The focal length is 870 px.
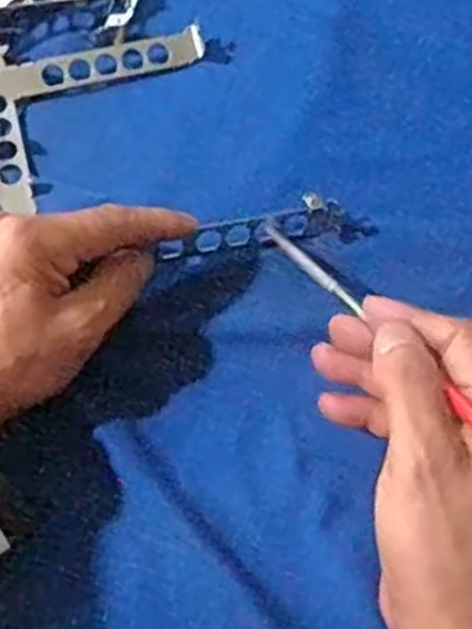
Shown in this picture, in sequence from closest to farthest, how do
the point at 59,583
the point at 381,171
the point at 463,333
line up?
the point at 463,333, the point at 59,583, the point at 381,171

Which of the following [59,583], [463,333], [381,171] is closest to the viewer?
[463,333]

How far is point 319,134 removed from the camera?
48.4 cm

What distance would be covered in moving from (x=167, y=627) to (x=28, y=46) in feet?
1.086

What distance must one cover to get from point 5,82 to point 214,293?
0.174 meters

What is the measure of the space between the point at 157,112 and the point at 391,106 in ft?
0.435

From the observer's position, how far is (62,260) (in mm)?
374

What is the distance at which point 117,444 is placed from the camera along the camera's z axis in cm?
39.4

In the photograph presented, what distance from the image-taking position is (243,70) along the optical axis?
1.655 feet

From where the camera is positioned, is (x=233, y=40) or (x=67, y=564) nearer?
(x=67, y=564)

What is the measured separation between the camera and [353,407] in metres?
0.381

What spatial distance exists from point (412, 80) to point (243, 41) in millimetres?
102

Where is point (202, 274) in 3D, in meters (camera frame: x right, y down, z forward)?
(-0.017, -0.020, 0.438)

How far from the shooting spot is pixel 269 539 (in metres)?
0.376

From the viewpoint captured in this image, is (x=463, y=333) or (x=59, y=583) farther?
(x=59, y=583)

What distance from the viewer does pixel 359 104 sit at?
493 mm

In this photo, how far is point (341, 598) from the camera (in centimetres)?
35.7

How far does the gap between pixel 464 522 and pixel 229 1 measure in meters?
0.357

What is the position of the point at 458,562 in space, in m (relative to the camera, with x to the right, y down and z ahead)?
(0.077, 0.086, 0.300)

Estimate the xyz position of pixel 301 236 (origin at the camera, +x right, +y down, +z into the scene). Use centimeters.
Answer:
(3.4, -4.0, 44.3)

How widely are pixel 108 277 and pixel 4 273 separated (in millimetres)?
52

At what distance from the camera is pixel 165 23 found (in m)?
0.519

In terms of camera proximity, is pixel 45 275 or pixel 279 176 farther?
pixel 279 176
